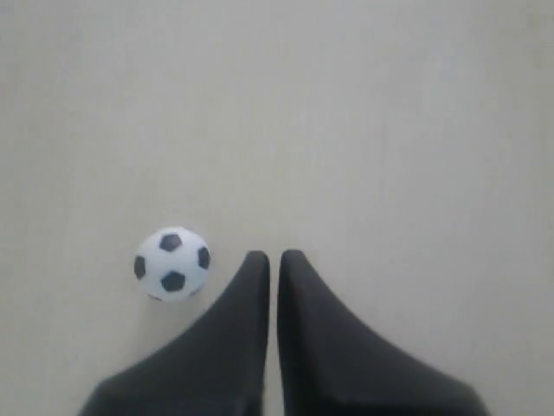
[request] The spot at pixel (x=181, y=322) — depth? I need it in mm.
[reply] The spot at pixel (x=181, y=322) sits about 219 millimeters away.
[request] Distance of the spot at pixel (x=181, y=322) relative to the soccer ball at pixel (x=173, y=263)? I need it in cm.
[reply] Straight line: 4.9 centimeters.
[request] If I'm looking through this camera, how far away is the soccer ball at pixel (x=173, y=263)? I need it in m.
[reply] Maybe 0.186 meters.
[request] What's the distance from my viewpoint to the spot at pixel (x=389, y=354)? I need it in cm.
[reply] 6.7 centimeters, roughly.
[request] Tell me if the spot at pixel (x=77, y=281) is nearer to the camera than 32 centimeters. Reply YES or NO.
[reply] YES
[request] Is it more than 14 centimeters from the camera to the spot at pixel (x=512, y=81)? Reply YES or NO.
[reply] YES
